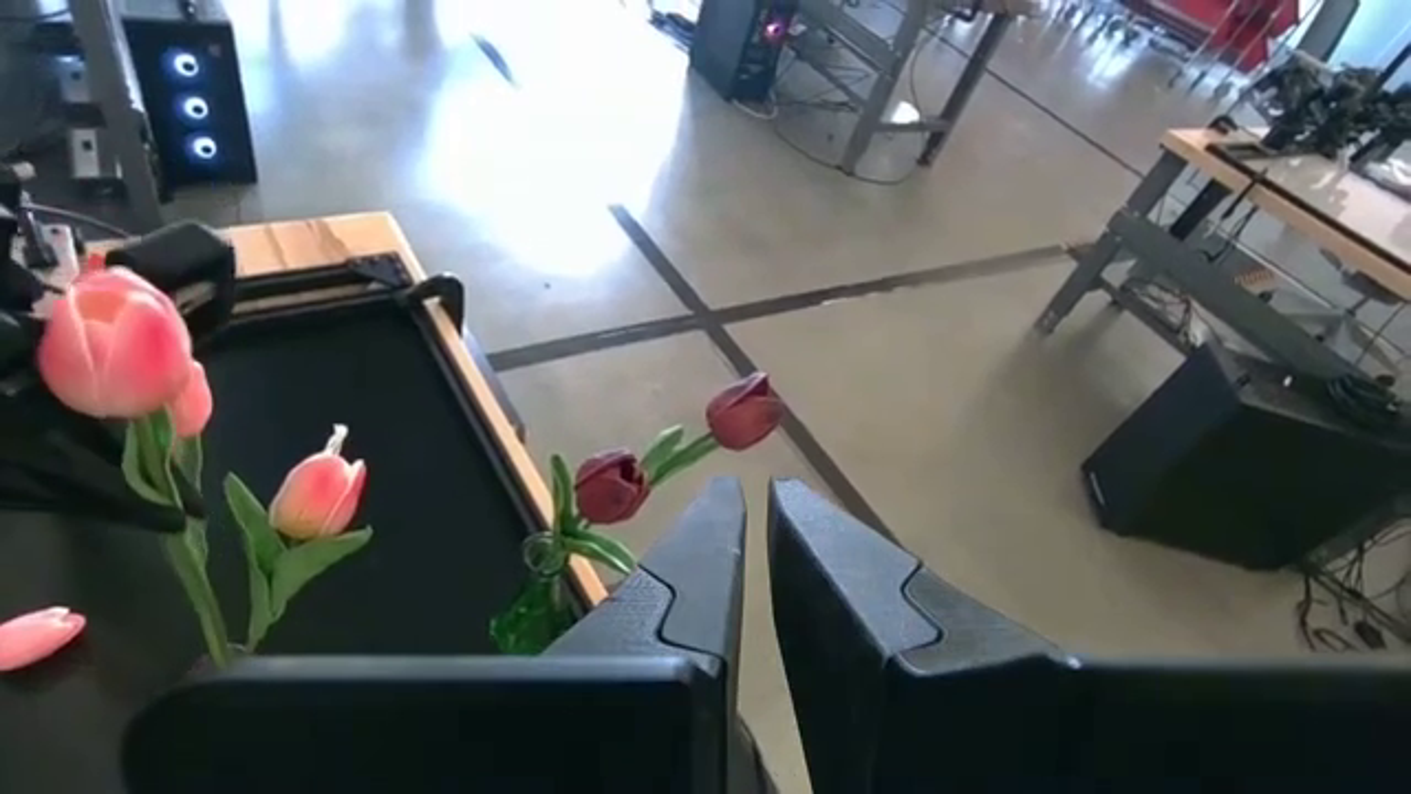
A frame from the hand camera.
### Test: the maroon tulip at (609, 484) width greater than 0.9 inches?
yes

### how far between the leaf at (305, 559) and the maroon tulip at (609, 484)
Use inches. Roughly is fine.
6 inches

### the depth at the maroon tulip at (609, 484)? Use inches. Roughly is fine.
13 inches

